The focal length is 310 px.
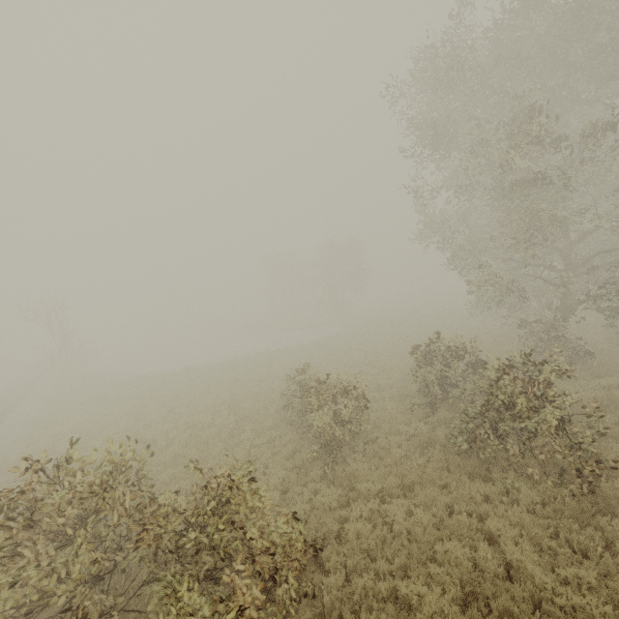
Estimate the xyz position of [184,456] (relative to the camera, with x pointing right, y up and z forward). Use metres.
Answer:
(-4.69, -5.49, 11.59)

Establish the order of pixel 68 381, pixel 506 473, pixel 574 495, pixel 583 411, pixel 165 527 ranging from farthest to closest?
pixel 68 381 → pixel 583 411 → pixel 506 473 → pixel 574 495 → pixel 165 527

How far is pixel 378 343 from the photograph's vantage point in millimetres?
24453

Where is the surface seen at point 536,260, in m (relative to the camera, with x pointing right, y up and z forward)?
(10.00, 2.15, 13.65)

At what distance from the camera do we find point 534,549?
554 cm

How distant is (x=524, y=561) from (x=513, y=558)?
0.20 meters

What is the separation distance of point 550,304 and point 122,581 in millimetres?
17311

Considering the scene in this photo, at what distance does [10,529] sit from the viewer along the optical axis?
4496 mm

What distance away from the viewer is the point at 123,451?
19.4 feet

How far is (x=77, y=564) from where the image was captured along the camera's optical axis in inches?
174

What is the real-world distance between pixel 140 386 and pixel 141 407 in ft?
22.4

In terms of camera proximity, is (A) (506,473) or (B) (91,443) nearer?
(A) (506,473)

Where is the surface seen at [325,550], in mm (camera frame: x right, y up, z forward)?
(334, -5044, 6469)

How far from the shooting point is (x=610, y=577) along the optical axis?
5.20 meters

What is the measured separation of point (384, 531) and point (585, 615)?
9.98 feet

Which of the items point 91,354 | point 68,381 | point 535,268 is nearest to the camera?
point 535,268

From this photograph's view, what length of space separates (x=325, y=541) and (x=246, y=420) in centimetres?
768

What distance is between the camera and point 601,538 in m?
5.64

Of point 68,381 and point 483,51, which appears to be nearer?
point 483,51

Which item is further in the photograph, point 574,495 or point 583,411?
point 583,411

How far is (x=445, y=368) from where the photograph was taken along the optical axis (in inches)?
421
